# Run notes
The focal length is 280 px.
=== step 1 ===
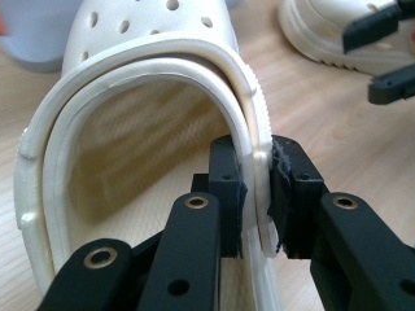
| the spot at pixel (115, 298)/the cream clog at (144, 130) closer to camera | The spot at pixel (115, 298) |
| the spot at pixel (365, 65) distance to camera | 31.6 cm |
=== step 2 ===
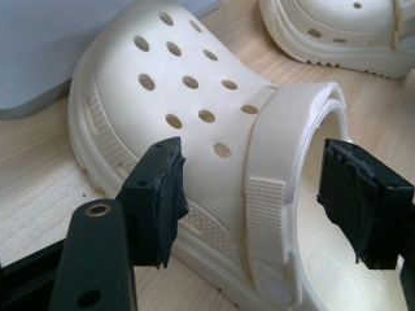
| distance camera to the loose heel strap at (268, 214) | 11.3 cm |
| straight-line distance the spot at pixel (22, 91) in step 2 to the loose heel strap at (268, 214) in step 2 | 15.5 cm |
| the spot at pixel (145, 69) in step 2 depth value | 14.2 cm |
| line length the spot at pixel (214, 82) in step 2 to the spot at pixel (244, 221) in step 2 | 7.3 cm |
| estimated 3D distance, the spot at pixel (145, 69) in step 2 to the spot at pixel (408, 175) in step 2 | 31.0 cm |
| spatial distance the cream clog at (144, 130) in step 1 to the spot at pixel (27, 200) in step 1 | 7.1 cm |
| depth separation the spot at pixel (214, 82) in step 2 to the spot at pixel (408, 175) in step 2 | 15.3 cm |
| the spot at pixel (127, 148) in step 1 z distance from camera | 16.3 cm |
